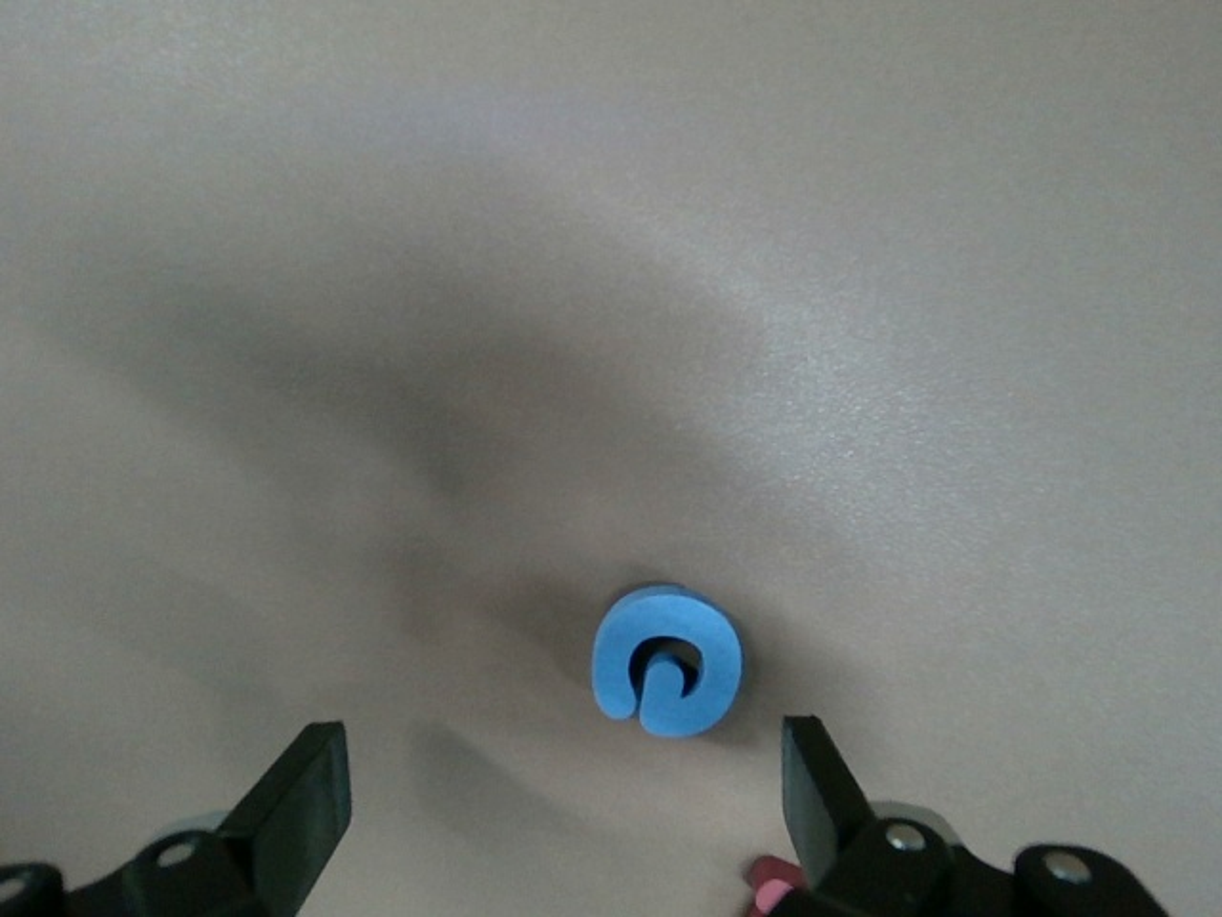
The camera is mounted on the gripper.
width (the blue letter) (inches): 1.3
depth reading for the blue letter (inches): 6.1
